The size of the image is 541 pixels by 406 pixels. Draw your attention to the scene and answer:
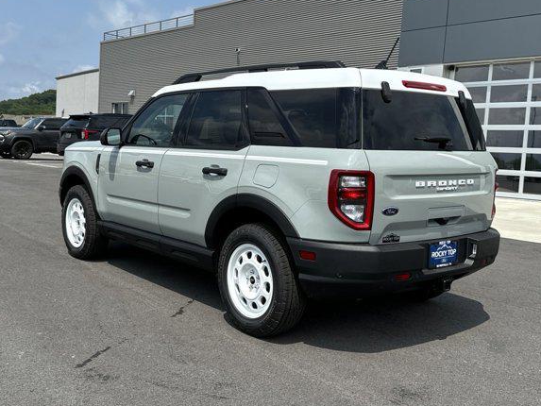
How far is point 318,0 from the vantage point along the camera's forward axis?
20.7m

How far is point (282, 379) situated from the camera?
337 cm

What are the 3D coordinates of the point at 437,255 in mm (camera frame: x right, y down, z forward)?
(1171, 367, 3873)

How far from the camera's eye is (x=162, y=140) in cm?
502

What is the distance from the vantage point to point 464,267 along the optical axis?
405cm

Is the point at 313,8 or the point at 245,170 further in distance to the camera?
the point at 313,8

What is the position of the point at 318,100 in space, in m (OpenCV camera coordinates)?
(0.33, -0.71, 3.81)

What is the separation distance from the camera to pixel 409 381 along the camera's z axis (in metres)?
3.40

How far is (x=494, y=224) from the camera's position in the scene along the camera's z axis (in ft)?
33.7

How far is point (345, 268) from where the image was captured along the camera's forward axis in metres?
3.54

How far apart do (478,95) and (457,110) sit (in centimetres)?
1219

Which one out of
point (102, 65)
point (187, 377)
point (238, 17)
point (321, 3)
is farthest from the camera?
point (102, 65)

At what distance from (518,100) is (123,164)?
491 inches

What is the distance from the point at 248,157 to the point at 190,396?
69.2 inches

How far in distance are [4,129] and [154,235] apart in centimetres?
2284

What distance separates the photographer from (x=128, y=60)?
32.7 metres

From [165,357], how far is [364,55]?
17.3 meters

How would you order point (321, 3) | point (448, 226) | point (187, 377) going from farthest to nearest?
point (321, 3) → point (448, 226) → point (187, 377)

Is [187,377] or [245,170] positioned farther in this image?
[245,170]

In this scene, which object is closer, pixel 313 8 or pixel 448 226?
pixel 448 226

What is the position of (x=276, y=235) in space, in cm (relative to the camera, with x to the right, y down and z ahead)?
(4, 23, 395)

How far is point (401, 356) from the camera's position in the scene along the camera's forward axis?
12.5 feet

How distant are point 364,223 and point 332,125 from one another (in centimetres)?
69
